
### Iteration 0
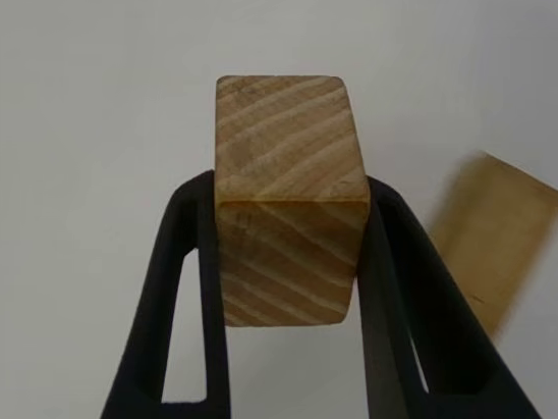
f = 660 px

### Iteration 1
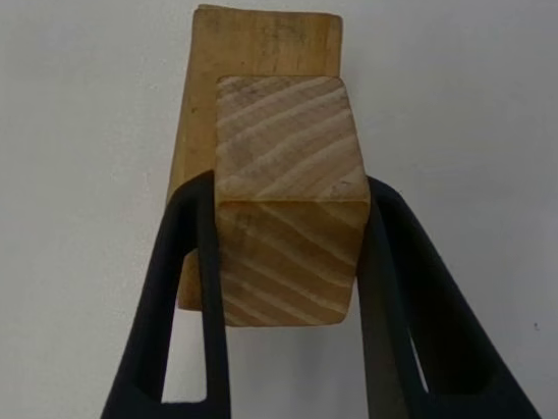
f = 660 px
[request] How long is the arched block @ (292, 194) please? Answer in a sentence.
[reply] From one end to the other, the arched block @ (292, 194) is roughly 0.046 m.
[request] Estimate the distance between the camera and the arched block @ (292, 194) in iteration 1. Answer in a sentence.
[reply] The camera depth at the arched block @ (292, 194) in iteration 1 is 0.105 m.
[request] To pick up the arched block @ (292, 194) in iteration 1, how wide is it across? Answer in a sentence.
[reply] The width of the arched block @ (292, 194) in iteration 1 is 0.024 m.
